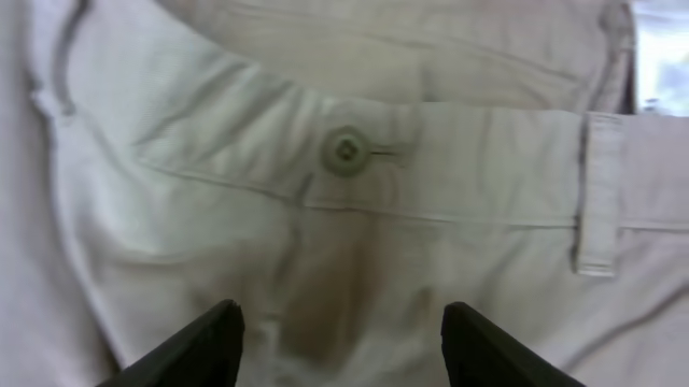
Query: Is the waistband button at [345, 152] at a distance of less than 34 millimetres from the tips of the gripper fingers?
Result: no
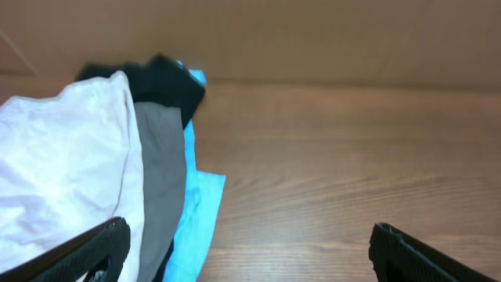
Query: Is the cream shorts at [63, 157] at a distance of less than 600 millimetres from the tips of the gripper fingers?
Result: yes
